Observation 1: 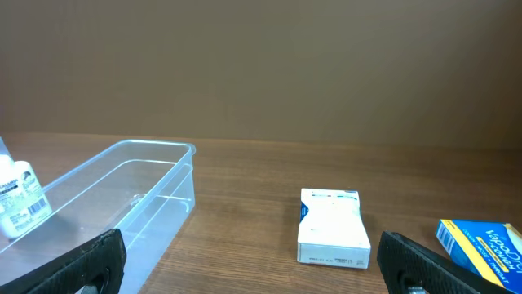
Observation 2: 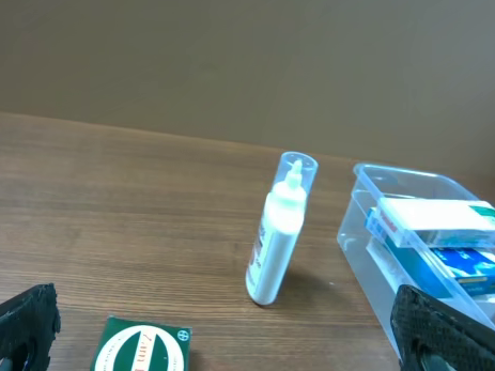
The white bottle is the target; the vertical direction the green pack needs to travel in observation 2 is up.
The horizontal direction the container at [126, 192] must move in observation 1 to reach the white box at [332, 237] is right.
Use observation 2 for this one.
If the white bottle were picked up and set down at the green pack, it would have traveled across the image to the left.
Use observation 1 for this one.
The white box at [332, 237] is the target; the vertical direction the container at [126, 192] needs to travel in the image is down.
